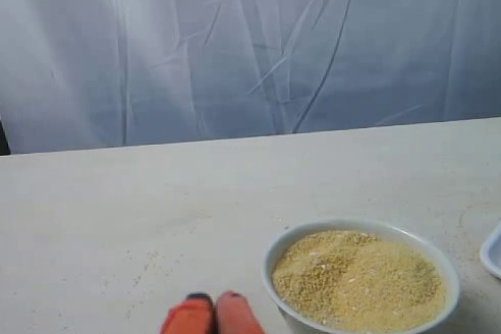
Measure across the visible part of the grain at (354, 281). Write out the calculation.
True span ≈ 11.0 cm
Edge pixels: (277, 263), (444, 302)
Span in pixels = √((444 - 277)² + (302 - 263)²) = 171 px
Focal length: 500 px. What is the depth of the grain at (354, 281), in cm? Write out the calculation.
Distance = focal length × true span / span in pixels = 500 × 11.0 / 171 = 32.2 cm
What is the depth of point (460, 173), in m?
0.556
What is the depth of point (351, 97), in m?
0.784
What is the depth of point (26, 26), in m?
0.737
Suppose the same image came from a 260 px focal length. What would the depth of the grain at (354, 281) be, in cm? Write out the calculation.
Distance = focal length × true span / span in pixels = 260 × 11.0 / 171 = 16.7 cm
